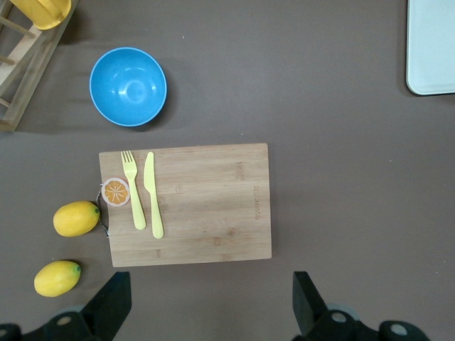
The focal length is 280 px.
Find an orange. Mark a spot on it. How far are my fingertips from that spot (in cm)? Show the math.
Where the fingertips would meet: pixel (212, 277), depth ≈ 16.4 cm
Orange: pixel (114, 188), depth ≈ 54.1 cm
Forward = object depth - fingertip depth = 54.1 - 16.4 = 37.7 cm
Right of the fingertips ≈ -21.6 cm
Down from the fingertips ≈ -3.3 cm
Straight-line distance = √(forward² + right² + down²) = √(37.7² + (-21.6)² + (-3.3)²) = 43.6 cm
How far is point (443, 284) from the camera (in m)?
0.597
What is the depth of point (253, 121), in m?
0.544
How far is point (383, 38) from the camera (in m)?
0.527
